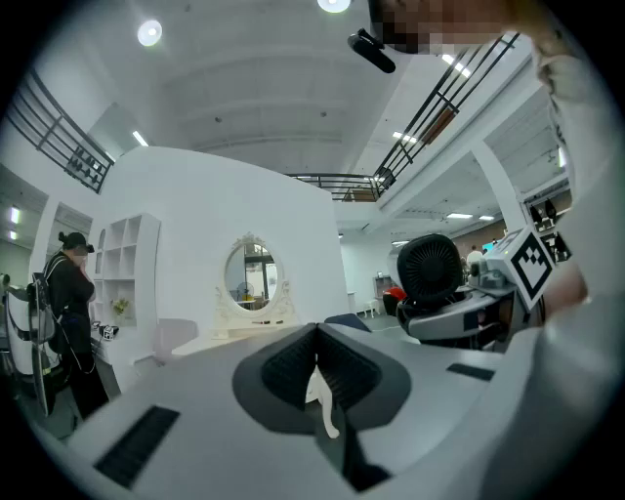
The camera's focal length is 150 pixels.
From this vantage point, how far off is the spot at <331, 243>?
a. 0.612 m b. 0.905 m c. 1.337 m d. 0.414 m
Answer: c
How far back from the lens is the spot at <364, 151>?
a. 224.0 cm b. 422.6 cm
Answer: b
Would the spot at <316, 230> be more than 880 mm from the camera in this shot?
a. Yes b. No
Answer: a
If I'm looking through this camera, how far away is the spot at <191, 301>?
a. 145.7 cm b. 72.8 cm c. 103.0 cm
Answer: c
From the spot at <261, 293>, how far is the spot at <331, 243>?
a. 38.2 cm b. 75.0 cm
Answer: b
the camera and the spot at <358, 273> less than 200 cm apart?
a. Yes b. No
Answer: b
